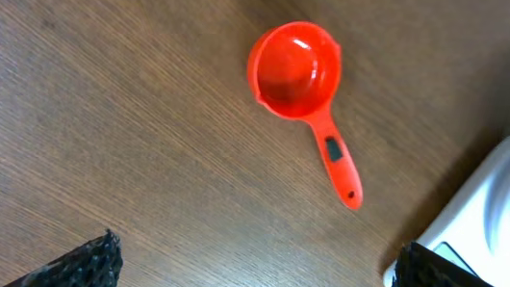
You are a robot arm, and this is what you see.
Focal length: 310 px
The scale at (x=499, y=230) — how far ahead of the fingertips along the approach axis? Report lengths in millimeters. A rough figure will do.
125 mm
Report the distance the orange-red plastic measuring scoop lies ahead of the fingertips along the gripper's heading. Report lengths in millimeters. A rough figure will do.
143 mm
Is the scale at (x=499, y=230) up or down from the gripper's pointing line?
down
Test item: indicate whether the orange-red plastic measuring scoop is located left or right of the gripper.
right
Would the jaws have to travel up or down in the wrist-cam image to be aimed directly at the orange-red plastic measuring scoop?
up
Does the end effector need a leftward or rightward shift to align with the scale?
right
